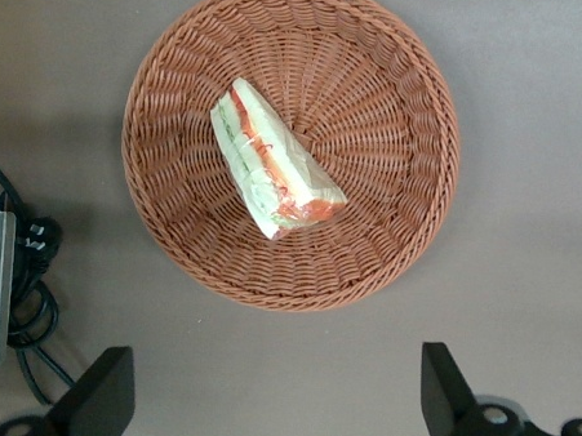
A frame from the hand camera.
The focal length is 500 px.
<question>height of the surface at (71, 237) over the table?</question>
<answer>It's 0.000 meters up.</answer>
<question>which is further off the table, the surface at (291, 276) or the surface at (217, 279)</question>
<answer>The surface at (217, 279) is higher.</answer>
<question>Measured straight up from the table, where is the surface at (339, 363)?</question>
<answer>It's 0.000 meters up.</answer>
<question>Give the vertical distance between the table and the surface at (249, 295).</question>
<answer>It's 0.051 meters up.</answer>
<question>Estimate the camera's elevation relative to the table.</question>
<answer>The camera is at 0.484 meters.</answer>
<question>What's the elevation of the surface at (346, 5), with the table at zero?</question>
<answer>Its height is 0.059 meters.</answer>
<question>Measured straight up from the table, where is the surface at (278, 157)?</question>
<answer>It's 0.098 meters up.</answer>
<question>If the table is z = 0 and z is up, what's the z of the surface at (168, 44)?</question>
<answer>It's 0.058 meters up.</answer>
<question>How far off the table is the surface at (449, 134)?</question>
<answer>Its height is 0.054 meters.</answer>
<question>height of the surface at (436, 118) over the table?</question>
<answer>Its height is 0.053 meters.</answer>
